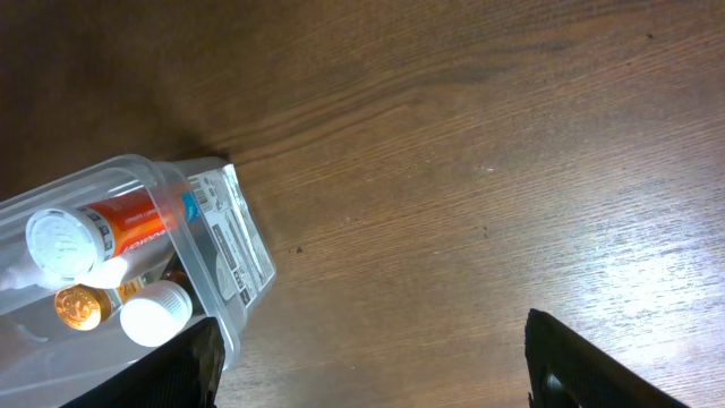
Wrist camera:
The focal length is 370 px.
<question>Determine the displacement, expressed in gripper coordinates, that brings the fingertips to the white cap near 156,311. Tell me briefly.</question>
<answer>The gripper should go 10.4cm left, 5.7cm down and 7.4cm forward.</answer>
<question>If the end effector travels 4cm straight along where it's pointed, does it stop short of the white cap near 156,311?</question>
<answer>yep</answer>
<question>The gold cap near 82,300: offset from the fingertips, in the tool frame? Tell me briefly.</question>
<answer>Go 20.6cm left, 10.7cm down and 14.1cm forward.</answer>
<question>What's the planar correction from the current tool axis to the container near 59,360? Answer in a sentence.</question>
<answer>Move 30.4cm left and 22.7cm down to align with the container near 59,360.</answer>
